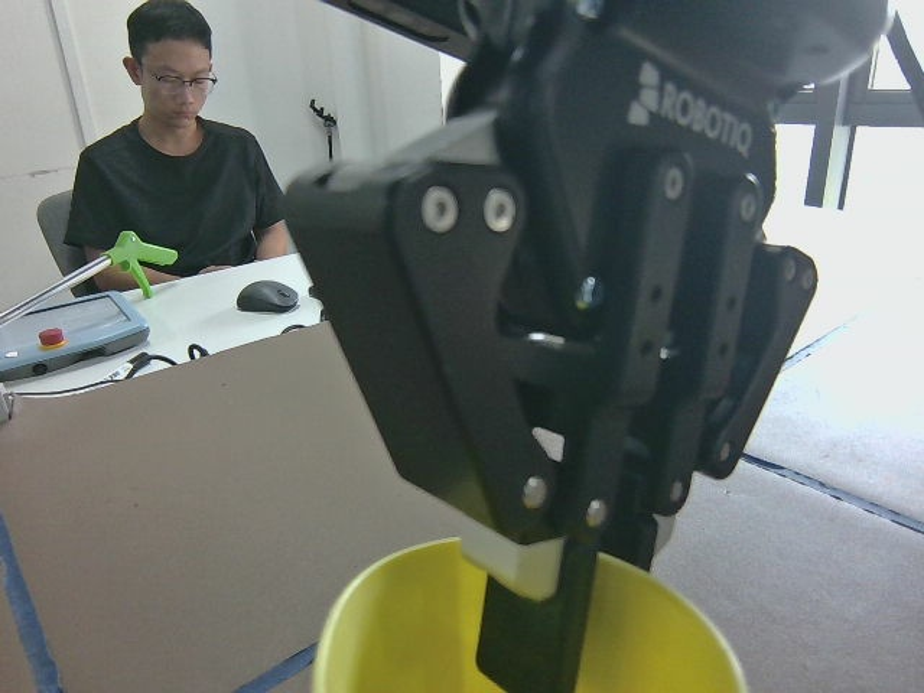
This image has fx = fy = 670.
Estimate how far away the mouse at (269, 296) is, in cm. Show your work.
Actual span ≈ 9.5 cm
Edge pixels: (238, 296), (298, 296)
Span in pixels = 298 - 238 = 60 px
Depth = focal length · actual span / span in pixels = 670 · 9.5 / 60 = 106.1 cm
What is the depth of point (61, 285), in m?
1.03
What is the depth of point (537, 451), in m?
0.11
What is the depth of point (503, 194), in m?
0.09
